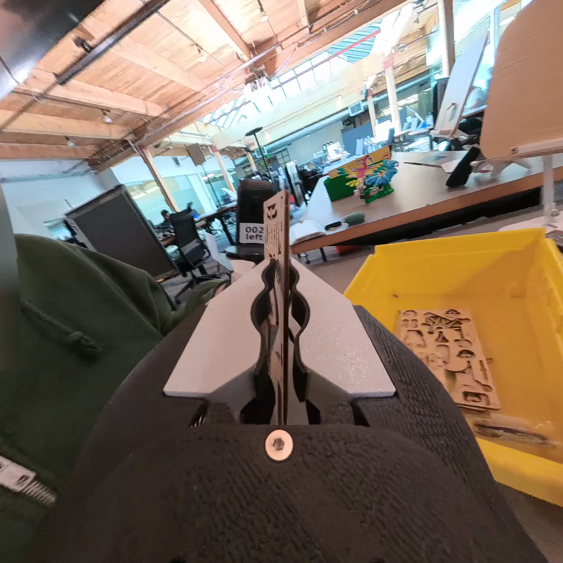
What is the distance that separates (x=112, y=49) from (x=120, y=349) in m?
4.73

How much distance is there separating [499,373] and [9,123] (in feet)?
18.96

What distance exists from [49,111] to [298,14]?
4.87 metres

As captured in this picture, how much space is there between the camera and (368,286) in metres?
0.38

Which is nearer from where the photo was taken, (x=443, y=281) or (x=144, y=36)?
(x=443, y=281)

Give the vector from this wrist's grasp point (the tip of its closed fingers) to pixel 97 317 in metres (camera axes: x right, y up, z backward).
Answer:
(-0.238, -0.060, -0.153)

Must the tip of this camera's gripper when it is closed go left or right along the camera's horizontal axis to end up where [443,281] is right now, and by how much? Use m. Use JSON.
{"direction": "right", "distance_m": 0.271}

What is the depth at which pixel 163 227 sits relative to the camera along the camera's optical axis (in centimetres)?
378.2

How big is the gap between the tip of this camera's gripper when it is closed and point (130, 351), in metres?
0.28

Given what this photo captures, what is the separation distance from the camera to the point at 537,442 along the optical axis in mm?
204

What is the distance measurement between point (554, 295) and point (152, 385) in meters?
0.36

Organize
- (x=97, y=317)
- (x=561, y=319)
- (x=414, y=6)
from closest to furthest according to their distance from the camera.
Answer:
(x=561, y=319) < (x=97, y=317) < (x=414, y=6)

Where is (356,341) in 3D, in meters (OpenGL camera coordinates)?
(0.025, -0.020, -0.080)

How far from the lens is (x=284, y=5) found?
4.06 metres

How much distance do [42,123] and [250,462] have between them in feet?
21.19

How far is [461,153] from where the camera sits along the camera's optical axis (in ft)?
3.41

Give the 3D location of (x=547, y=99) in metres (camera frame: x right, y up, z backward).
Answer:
(0.430, 0.293, -0.382)

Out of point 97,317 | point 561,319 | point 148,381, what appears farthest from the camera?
point 97,317

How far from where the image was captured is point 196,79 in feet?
16.31

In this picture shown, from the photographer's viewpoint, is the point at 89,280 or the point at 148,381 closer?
the point at 148,381

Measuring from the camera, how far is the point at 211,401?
0.207 feet

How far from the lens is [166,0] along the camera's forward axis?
8.279 ft

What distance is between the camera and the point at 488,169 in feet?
2.21

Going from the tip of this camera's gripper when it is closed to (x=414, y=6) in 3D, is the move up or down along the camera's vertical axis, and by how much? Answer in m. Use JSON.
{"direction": "up", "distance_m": 5.379}

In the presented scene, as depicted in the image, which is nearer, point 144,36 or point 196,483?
point 196,483

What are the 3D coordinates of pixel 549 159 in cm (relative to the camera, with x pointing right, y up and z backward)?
(47.0, 21.3, -41.4)

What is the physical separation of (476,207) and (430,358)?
0.54m
